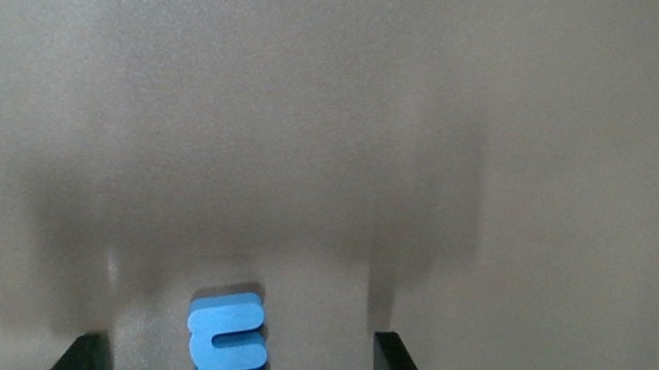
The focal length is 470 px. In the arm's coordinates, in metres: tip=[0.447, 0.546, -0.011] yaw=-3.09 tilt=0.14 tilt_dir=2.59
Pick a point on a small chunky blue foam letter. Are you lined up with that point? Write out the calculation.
Small chunky blue foam letter: at (228, 353)
Going straight down, the gripper lands at: (240, 341)
Error right in the image ≈ -0.005 m
Error up in the image ≈ 0.007 m, ignoring height (the point only appears below the landing spot because of the viewpoint)
Image right, in the arm's axes = (cos(yaw), sin(yaw)) = (cos(-3.09), sin(-3.09)) = (-0.999, -0.052)
Image up, in the arm's axes = (-sin(yaw), cos(yaw)) = (0.052, -0.999)
Move = error right * image right + error up * image up = -0.005 * (-0.999, -0.052) + 0.007 * (0.052, -0.999) = (0.005, -0.007) m
Goal = tip + move = (0.447, 0.546) + (0.005, -0.007) = (0.452, 0.539) m
Length of the move = sqrt(0.005^2 + (-0.007)^2) = 0.009 m
Lined up (within 0.02 m)? 0.009 < 0.02, so yes
